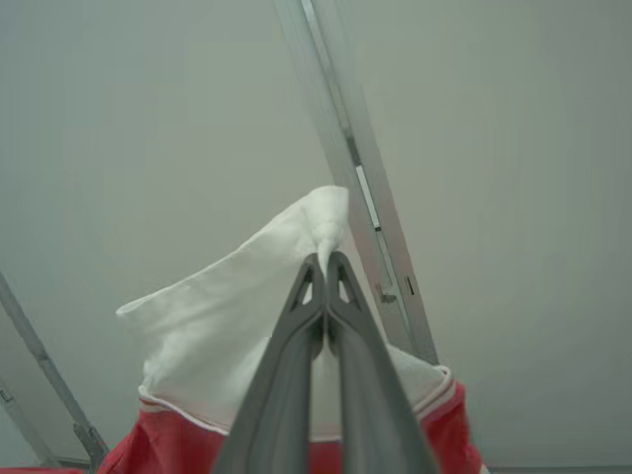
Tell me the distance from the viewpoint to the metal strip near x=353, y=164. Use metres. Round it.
0.43 m.

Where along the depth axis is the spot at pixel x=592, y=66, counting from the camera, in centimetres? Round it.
32 cm.

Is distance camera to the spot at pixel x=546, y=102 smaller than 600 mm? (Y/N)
Y.

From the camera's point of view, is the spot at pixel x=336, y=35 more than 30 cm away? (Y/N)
Y.

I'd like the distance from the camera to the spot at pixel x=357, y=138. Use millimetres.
415 mm.

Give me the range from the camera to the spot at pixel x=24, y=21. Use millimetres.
473 mm.

